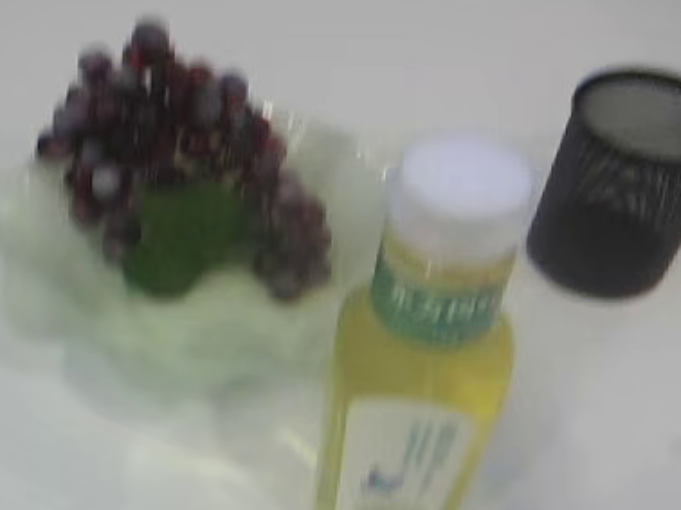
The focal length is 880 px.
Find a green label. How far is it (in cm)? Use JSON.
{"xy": [426, 312], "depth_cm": 26.4}
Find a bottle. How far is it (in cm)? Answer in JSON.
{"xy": [422, 357], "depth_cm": 27.6}
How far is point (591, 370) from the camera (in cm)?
46.0
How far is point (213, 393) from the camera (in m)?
0.436
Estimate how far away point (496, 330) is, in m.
0.286
